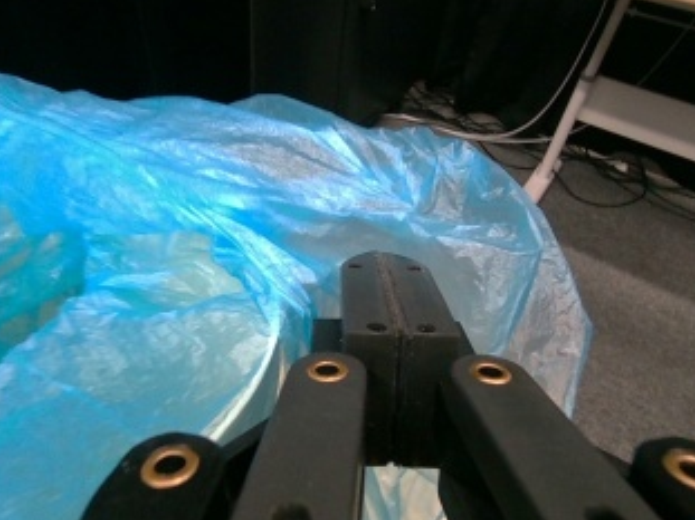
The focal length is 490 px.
Find the depth of the spot at pixel column 385, row 126. (Unit: inches) Answer in a sentence.
That's 73 in.
Which is farther from the spot the photo was taken from, the spot at pixel column 611, row 373 or the spot at pixel column 3, row 304? Answer in a sentence.
That would be the spot at pixel column 611, row 373.
Need depth of the spot at pixel column 1, row 106 from the camera. (Unit: inches) Tell me briefly.
About 6 in.
The spot at pixel column 10, row 54 vs the spot at pixel column 457, row 30: is the first one farther from the camera?
nope
The spot at pixel column 678, row 411 — depth in inches? Tell me briefly.
Looks like 45 in.
Distance, the spot at pixel column 457, row 30 to the spot at pixel column 3, row 304 in inches? Tell me briefly.
~78 in
What is the distance between the spot at pixel column 385, row 126 and the spot at pixel column 10, row 54, measured point to point in inches? Answer in a sentence.
It comes to 47 in.
